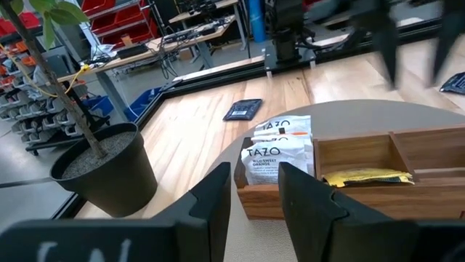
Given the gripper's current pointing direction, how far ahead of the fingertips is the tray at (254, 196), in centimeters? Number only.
10.9

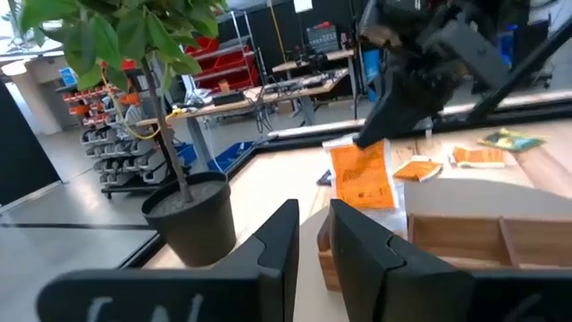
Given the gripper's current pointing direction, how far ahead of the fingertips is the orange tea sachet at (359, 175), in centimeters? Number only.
17.6

